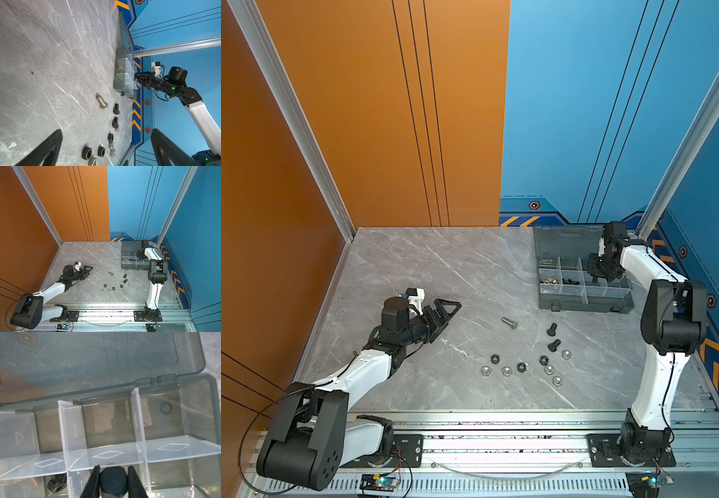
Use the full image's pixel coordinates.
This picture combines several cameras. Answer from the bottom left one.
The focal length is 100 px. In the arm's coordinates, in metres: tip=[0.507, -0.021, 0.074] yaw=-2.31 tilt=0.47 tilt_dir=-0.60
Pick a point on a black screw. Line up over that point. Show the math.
Black screw: at (113, 481)
Where the gripper would land: (113, 471)
Error right in the picture ~ 0.002 m
Error up in the picture ~ 0.006 m, after correcting for the viewing angle (in raw pixels, the point is below the landing spot)
Picture right, in the arm's axes = (cos(yaw), sin(yaw)) = (cos(-2.31), sin(-2.31)) = (-0.674, -0.739)
Picture up, in the arm's axes = (-sin(yaw), cos(yaw)) = (0.739, -0.674)
Move = error right * picture right + error up * picture up = 0.002 * (-0.674, -0.739) + 0.006 * (0.739, -0.674) = (0.003, -0.006) m
Goal = tip + move = (0.507, -0.021) + (0.003, -0.006) = (0.510, -0.027) m
Length of the move = sqrt(0.003**2 + (-0.006)**2) = 0.007 m
Lined up before the move (within 0.02 m)? 0.007 < 0.02, so yes
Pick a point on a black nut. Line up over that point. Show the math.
Black nut: at (56, 485)
Where the gripper would land: (113, 471)
Error right in the picture ~ -0.078 m
Error up in the picture ~ -0.041 m
Picture right, in the arm's axes = (cos(yaw), sin(yaw)) = (cos(-2.31), sin(-2.31)) = (-0.674, -0.739)
Picture up, in the arm's axes = (-sin(yaw), cos(yaw)) = (0.739, -0.674)
Move = error right * picture right + error up * picture up = -0.078 * (-0.674, -0.739) + (-0.041) * (0.739, -0.674) = (0.022, 0.085) m
Goal = tip + move = (0.507, -0.021) + (0.022, 0.085) = (0.529, 0.064) m
Length of the move = sqrt(0.022**2 + 0.085**2) = 0.088 m
Lined up before the move (within 0.02 m)? 0.088 >= 0.02, so no
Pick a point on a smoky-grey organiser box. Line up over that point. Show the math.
Smoky-grey organiser box: at (213, 411)
Where the gripper would land: (113, 471)
Error right in the picture ~ 0.096 m
Error up in the picture ~ 0.049 m
Picture right, in the arm's axes = (cos(yaw), sin(yaw)) = (cos(-2.31), sin(-2.31)) = (-0.674, -0.739)
Picture up, in the arm's axes = (-sin(yaw), cos(yaw)) = (0.739, -0.674)
Move = error right * picture right + error up * picture up = 0.096 * (-0.674, -0.739) + 0.049 * (0.739, -0.674) = (-0.028, -0.104) m
Goal = tip + move = (0.507, -0.021) + (-0.028, -0.104) = (0.479, -0.125) m
Length of the move = sqrt((-0.028)**2 + (-0.104)**2) = 0.108 m
Lined up before the move (within 0.02 m)? 0.108 >= 0.02, so no
